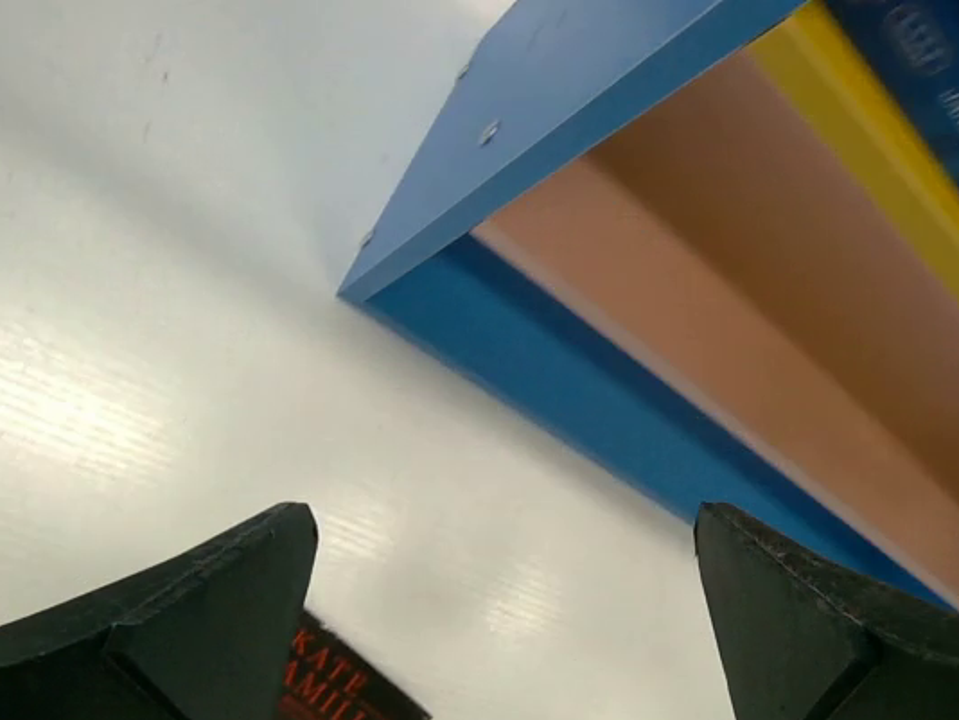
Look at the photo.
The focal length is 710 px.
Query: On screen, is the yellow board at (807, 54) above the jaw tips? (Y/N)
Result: Y
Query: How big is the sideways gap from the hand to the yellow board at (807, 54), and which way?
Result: right 0.068m
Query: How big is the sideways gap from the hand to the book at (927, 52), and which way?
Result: right 0.095m
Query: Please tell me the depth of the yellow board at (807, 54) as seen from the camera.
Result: 0.156m
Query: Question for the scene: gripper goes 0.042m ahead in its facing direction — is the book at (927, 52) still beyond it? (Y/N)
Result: Y
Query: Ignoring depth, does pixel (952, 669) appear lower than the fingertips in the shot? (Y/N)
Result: Y
